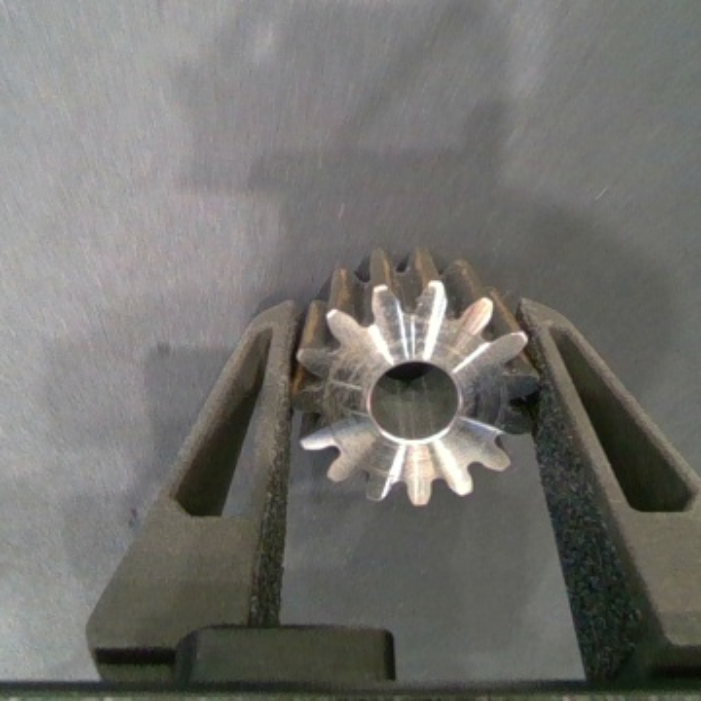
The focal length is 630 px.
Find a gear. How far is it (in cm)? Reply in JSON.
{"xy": [411, 402], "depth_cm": 11.0}
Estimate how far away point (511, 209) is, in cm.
12.2
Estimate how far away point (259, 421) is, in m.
0.090
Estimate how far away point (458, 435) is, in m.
0.106
